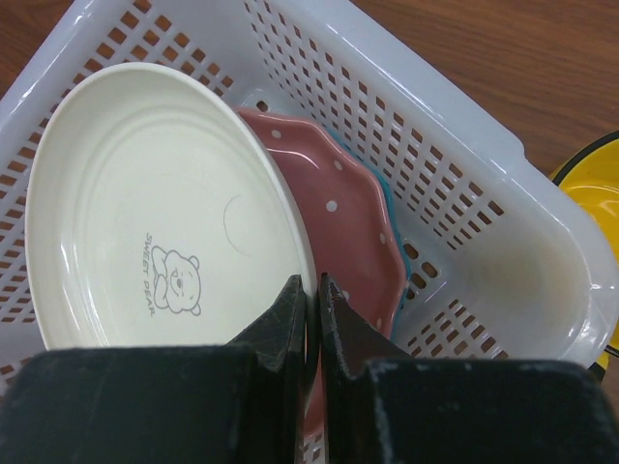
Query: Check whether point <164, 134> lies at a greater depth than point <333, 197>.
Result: No.
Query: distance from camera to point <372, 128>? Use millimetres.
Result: About 181 mm.
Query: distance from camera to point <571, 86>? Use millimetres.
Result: About 219 mm.
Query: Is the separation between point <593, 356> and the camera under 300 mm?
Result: Yes.
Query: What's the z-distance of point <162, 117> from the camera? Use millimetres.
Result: About 161 mm.
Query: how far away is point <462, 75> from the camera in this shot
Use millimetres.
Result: About 235 mm.
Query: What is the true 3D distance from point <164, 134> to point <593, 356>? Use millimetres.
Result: About 179 mm.
